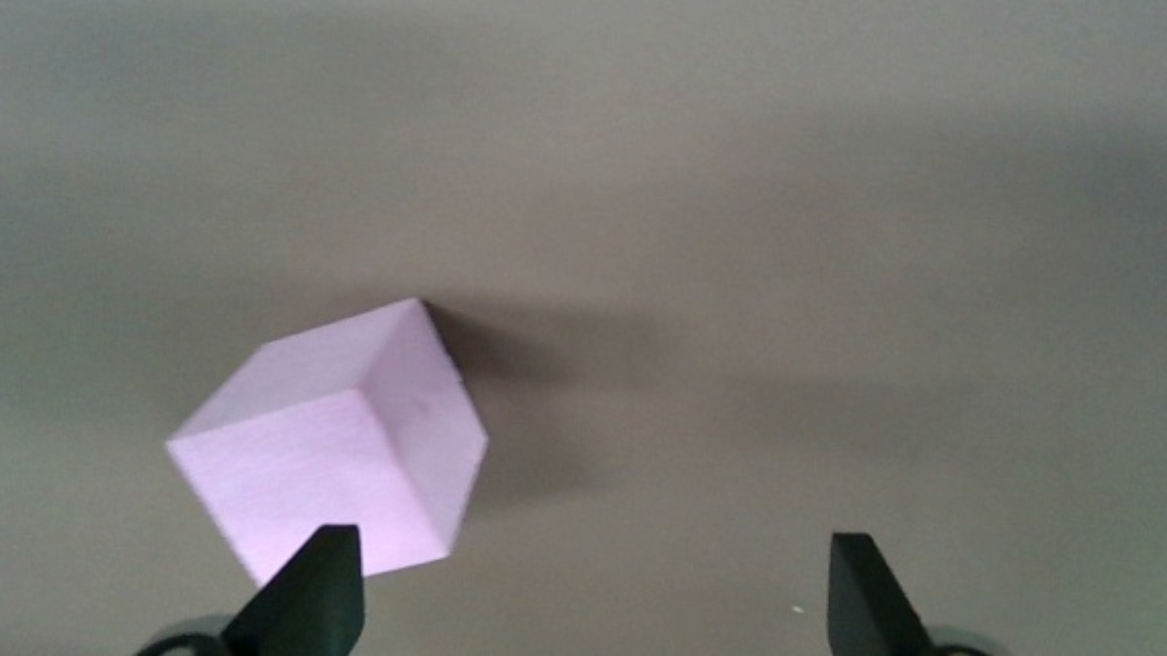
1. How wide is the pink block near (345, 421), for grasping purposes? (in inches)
3.4 in.
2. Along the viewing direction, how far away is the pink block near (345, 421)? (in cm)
21.0 cm.
